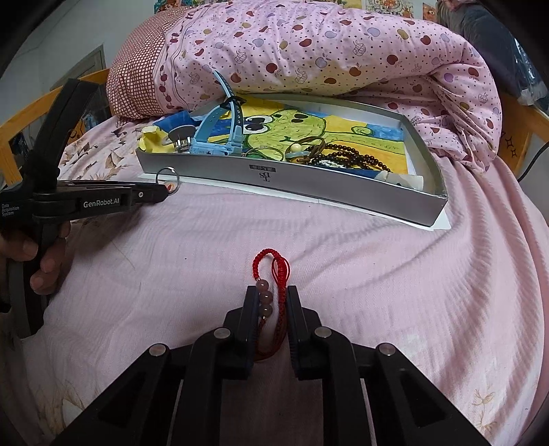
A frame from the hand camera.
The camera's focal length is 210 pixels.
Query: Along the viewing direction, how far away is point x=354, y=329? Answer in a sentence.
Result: The camera is 102 millimetres from point x=354, y=329.
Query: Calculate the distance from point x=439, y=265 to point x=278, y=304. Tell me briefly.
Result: Straight line: 125 millimetres.
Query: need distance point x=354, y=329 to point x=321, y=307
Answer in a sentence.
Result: My estimate is 23 millimetres.
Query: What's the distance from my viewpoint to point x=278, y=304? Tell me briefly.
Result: Maybe 114 millimetres.
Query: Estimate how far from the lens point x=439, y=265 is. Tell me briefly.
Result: 121 millimetres, roughly.
